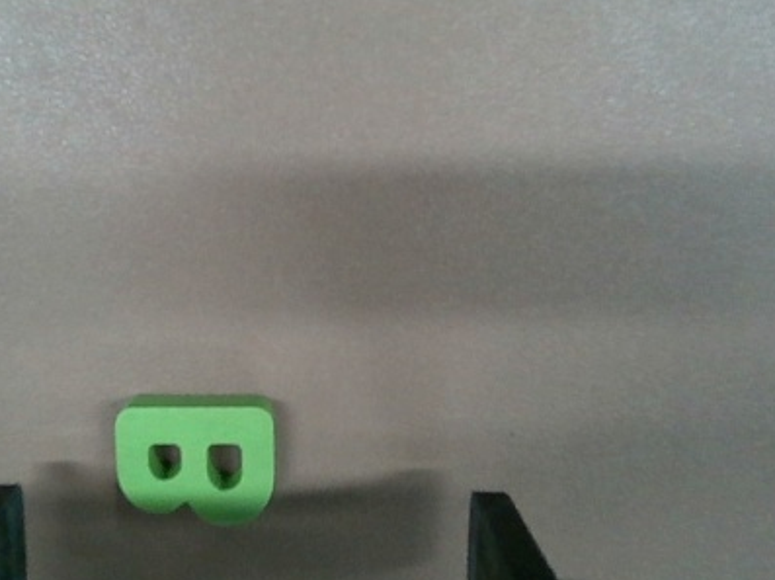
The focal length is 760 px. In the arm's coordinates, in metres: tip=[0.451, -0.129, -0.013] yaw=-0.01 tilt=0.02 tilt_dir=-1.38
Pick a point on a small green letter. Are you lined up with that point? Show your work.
Small green letter: at (200, 452)
Going straight down, the gripper lands at: (247, 526)
Gap right in the image ≈ -0.008 m
Gap up in the image ≈ 0.023 m
Image right, in the arm's axes = (cos(yaw), sin(yaw)) = (cos(-0.01), sin(-0.01)) = (1.000, -0.010)
Image up, in the arm's axes = (-sin(yaw), cos(yaw)) = (0.010, 1.000)
Move = gap right × image right + gap up × image up = -0.008 × (1.000, -0.010) + 0.023 × (0.010, 1.000) = (-0.008, 0.023) m
New position = tip + move = (0.451, -0.129) + (-0.008, 0.023) = (0.443, -0.106) m
Distance to move = √((-0.008)² + 0.023²) = 0.024 m
Lined up (within 0.02 m)? 0.024 ≥ 0.02, so no
